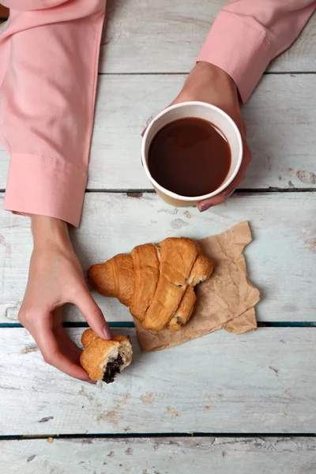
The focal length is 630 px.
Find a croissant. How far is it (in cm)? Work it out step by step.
Position in the image: (154, 280)
Edges: (91, 285), (209, 276)
Span in pixels = sqrt((209 - 91)^2 + (285 - 276)^2) = 118 px
Physical span: about 11.7 cm
Depth = focal length * physical span / span in pixels = 630 * 11.7 / 118 = 62.5 cm
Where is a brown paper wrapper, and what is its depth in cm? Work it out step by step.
Position in the image: (215, 295)
Edges: (158, 350), (251, 238)
Span in pixels = sqrt((251 - 158)^2 + (350 - 238)^2) = 146 px
Physical span: about 15.0 cm
Depth = focal length * physical span / span in pixels = 630 * 15.0 / 146 = 64.7 cm
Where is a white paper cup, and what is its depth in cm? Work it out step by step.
Position in the image: (197, 114)
Edges: (163, 200), (215, 107)
Span in pixels = sqrt((215 - 163)^2 + (200 - 107)^2) = 107 px
Physical span: about 9.8 cm
Depth = focal length * physical span / span in pixels = 630 * 9.8 / 107 = 57.7 cm
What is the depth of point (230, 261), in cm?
65.4
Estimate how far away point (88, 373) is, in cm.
59.7
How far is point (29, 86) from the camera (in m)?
0.632
